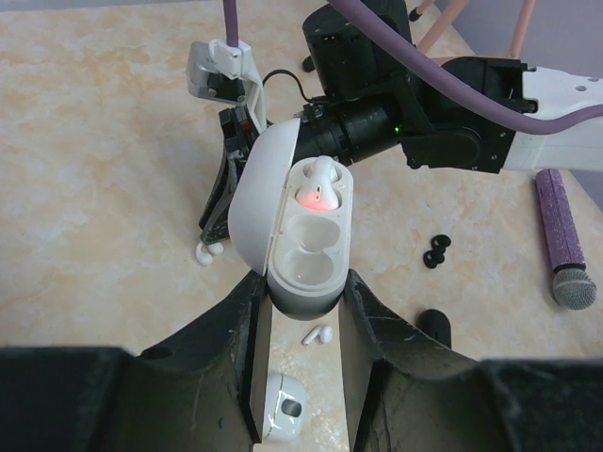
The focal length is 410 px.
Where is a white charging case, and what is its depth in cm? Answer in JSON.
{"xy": [289, 239], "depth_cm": 12.3}
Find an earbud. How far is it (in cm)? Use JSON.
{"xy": [317, 198], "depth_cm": 13.3}
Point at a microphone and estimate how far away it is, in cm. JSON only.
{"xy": [572, 284], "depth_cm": 54.8}
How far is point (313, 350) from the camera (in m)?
0.400
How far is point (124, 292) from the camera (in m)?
0.356
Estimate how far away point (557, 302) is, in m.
0.573
